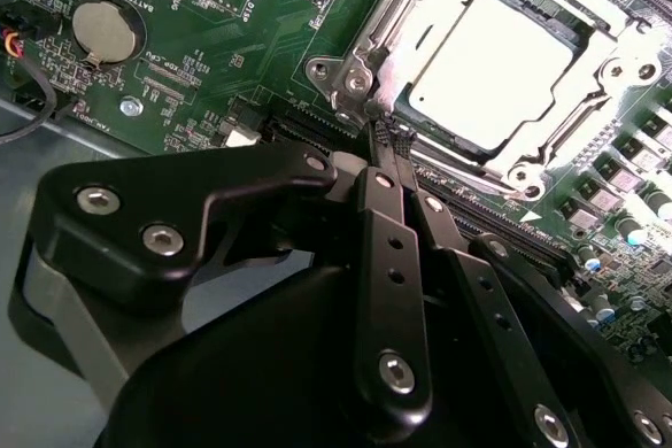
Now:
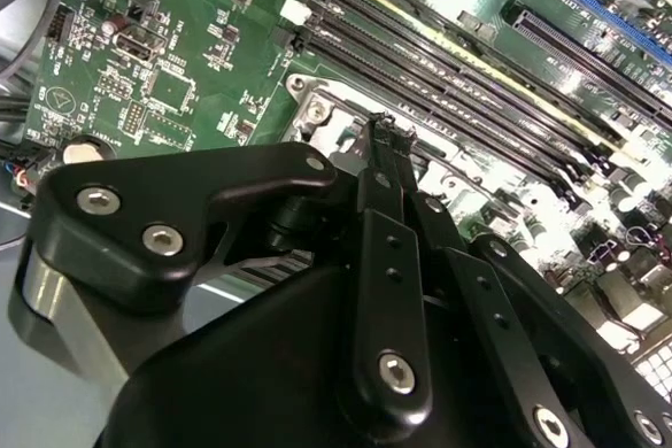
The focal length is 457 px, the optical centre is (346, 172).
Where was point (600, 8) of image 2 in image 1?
out of view
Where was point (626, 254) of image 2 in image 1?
out of view
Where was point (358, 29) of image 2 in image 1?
out of view
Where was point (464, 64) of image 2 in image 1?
out of view
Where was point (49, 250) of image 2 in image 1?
on the gripper
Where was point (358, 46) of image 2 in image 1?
out of view
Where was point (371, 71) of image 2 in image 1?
out of view
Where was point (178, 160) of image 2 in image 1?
on the gripper
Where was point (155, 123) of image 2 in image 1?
out of view
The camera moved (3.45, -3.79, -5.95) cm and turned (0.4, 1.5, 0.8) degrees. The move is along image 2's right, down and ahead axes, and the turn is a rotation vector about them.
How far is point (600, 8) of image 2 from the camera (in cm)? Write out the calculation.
Match in image 1: out of view, so can't triangulate
Depth ≈ 16.2 cm
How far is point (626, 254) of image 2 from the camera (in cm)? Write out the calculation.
Match in image 1: out of view, so can't triangulate
Depth ≈ 22.2 cm
